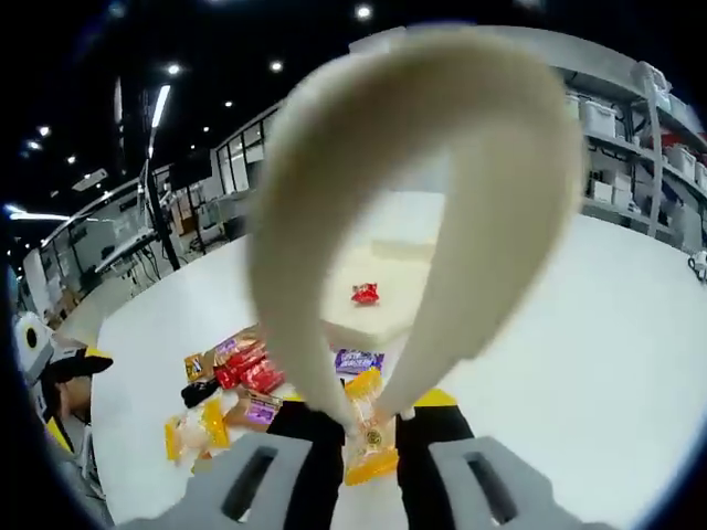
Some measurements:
**If I'm looking through this camera, how far away is the container at pixel (381, 324)?**
Maybe 23.3 cm.

**What depth does the camera see pixel (335, 282) at?**
32.0 cm from the camera.

**What distance separates pixel (540, 404) from the camera?**
It's about 12.7 cm away.

**Depth check: which is nearer the camera, pixel (172, 279) or pixel (227, 360)?**
Closer: pixel (227, 360)

